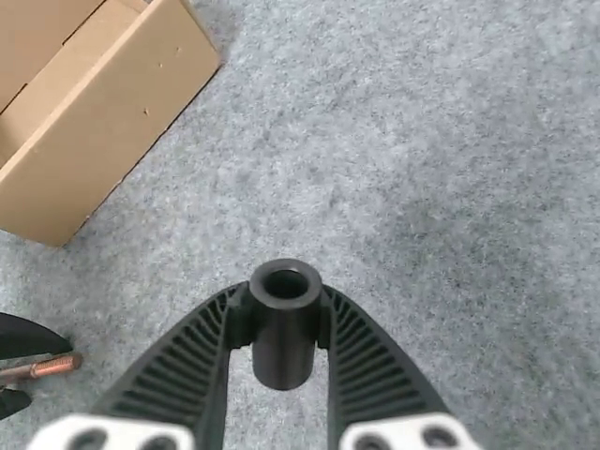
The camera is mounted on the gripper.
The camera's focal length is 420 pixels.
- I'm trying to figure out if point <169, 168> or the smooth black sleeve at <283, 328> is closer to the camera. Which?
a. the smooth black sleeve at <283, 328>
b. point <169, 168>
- a. the smooth black sleeve at <283, 328>
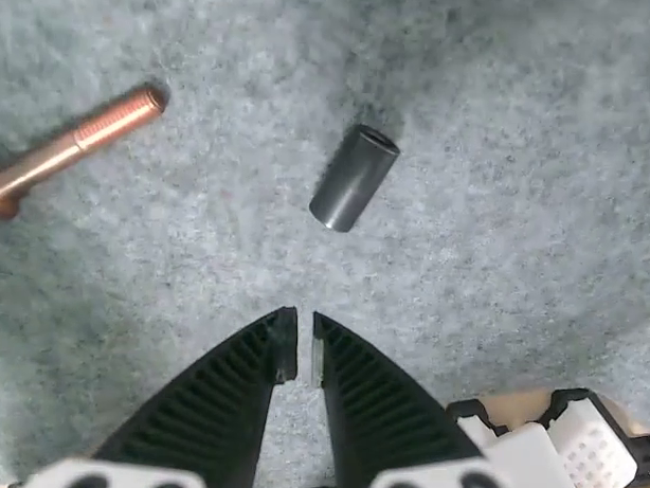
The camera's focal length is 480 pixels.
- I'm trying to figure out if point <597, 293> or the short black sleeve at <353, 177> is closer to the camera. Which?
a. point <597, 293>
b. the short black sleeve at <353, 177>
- b. the short black sleeve at <353, 177>
